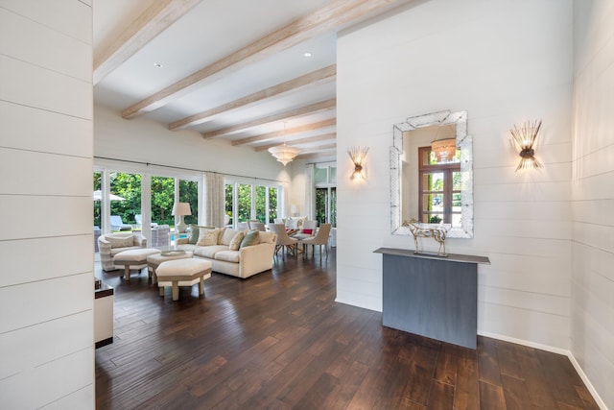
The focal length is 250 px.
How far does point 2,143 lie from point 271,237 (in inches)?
169

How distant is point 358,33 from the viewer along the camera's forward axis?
3.25 meters

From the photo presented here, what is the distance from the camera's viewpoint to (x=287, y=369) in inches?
80.4

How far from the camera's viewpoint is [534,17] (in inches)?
91.7

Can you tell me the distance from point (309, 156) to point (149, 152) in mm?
5472

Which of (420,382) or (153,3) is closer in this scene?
(420,382)

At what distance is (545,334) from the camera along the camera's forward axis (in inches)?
91.2

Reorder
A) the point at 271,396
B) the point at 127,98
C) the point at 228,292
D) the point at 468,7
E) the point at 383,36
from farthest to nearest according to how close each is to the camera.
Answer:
the point at 127,98 > the point at 228,292 > the point at 383,36 > the point at 468,7 > the point at 271,396

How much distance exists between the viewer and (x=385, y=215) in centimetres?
311

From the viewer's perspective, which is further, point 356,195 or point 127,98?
point 127,98

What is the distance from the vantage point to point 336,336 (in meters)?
2.56

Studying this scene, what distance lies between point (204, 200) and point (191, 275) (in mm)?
4286

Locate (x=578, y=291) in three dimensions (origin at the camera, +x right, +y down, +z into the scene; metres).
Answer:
(2.27, 0.72, 2.06)

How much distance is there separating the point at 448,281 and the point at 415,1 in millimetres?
3152

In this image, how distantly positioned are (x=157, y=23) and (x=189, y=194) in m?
5.13

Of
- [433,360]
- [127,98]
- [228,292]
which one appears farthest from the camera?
[127,98]

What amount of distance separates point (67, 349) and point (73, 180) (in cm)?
81

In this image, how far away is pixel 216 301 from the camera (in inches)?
136

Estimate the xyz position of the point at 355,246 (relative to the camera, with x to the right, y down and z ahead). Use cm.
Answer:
(65, 56, 333)

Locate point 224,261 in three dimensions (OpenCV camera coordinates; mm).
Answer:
(-1567, 1082, 4719)

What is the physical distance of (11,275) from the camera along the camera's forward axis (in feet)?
3.40

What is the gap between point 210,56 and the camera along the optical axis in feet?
11.9

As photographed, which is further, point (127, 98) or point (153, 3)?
point (127, 98)
